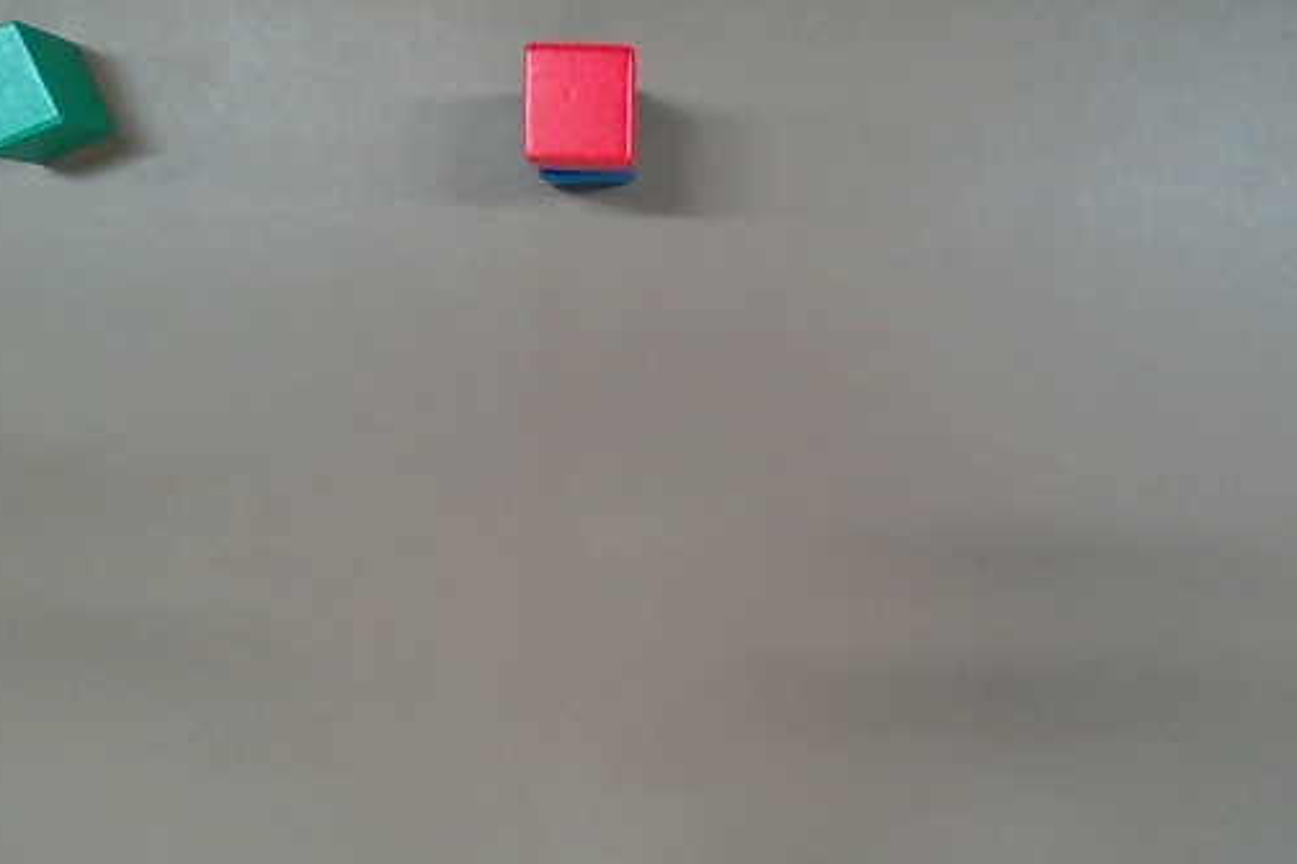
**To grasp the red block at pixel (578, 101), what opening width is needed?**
approximately 50 mm

